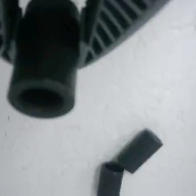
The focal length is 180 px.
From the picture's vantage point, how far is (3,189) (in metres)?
0.253

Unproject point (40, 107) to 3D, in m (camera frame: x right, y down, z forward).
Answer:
(-0.020, 0.003, 0.063)

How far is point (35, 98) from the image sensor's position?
0.207 feet

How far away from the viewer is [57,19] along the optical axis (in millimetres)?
62

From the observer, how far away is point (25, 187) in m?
0.251

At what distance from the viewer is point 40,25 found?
5.9cm

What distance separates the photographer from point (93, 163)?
0.248m

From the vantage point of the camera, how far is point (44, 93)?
6.4cm

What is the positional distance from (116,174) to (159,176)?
0.175 ft

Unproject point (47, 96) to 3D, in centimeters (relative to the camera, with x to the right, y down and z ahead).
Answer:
(-1.8, 0.0, 6.4)

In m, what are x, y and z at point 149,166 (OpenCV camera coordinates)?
(0.064, 0.086, 0.238)

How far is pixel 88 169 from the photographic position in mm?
247

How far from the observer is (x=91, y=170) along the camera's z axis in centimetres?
24.6
